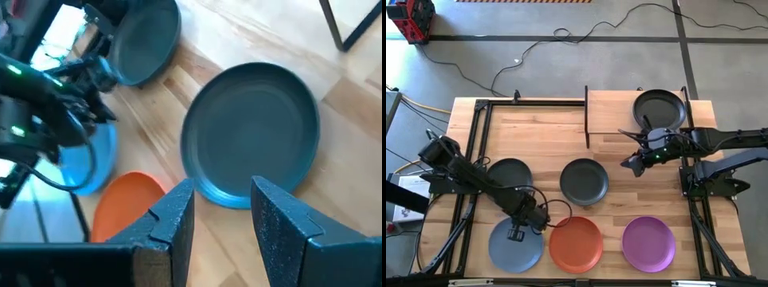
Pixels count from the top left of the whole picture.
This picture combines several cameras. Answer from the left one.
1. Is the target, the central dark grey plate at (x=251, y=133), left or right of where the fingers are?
Right, as far as I can tell.
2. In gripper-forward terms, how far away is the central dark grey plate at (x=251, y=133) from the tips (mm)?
About 241 mm.
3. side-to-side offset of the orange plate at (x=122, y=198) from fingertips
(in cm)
Roughly 14.6 cm to the left for the orange plate at (x=122, y=198).
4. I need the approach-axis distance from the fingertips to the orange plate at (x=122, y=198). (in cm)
30.1 cm along the approach axis.
